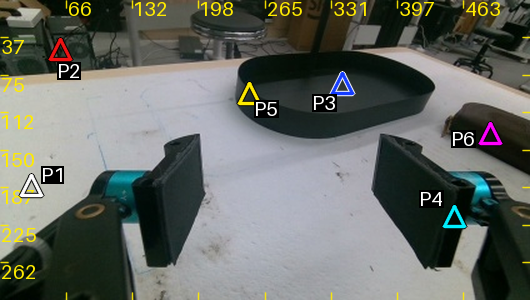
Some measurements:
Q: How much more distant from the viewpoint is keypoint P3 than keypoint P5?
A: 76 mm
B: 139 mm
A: B
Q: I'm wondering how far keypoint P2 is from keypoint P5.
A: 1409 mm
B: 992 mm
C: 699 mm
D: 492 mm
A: A
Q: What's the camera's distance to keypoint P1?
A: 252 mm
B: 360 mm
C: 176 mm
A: C
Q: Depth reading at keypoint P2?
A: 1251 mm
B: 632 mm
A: A
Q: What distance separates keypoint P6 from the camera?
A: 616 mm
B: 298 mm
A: B
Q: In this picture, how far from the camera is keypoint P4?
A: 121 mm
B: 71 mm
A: B
